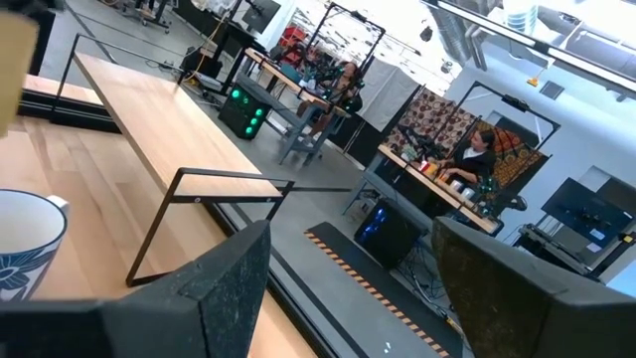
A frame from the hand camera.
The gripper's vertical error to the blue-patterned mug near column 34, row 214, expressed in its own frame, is 8cm down.
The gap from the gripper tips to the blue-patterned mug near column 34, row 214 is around 33cm.
